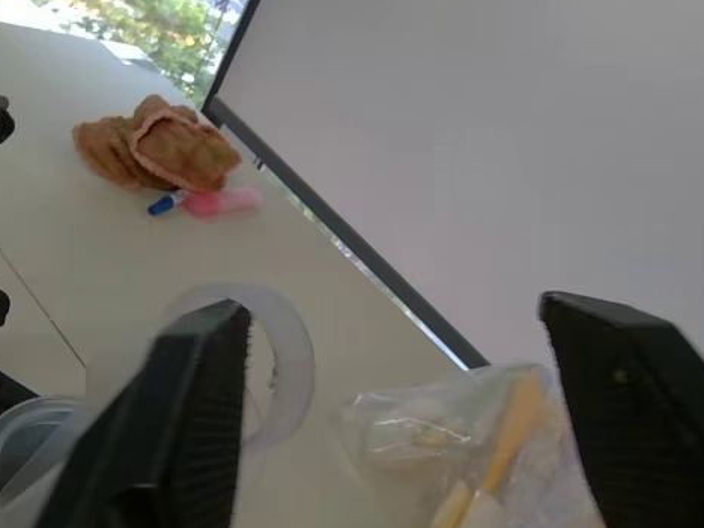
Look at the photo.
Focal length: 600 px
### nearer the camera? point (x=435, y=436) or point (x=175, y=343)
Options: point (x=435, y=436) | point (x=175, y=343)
point (x=175, y=343)

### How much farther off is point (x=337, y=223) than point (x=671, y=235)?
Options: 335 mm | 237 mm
237 mm

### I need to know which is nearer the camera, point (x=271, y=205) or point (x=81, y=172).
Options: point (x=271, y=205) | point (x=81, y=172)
point (x=81, y=172)

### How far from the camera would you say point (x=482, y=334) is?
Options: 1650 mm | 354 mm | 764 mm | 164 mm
764 mm

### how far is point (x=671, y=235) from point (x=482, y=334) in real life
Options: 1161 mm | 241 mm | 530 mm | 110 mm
241 mm

